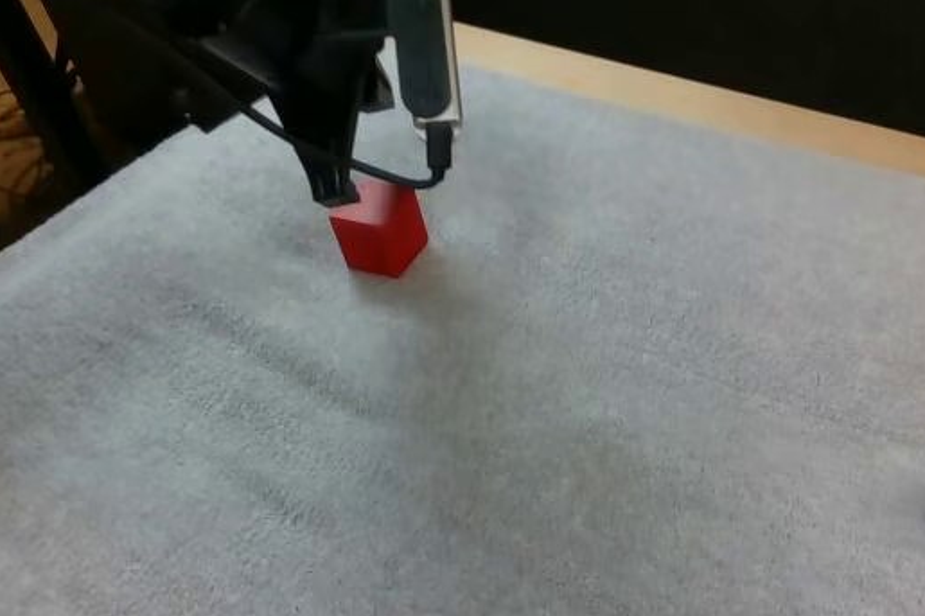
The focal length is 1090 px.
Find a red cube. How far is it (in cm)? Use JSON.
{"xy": [379, 230], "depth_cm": 63.4}
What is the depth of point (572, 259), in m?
0.644
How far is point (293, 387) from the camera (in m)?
0.606
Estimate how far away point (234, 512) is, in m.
0.551
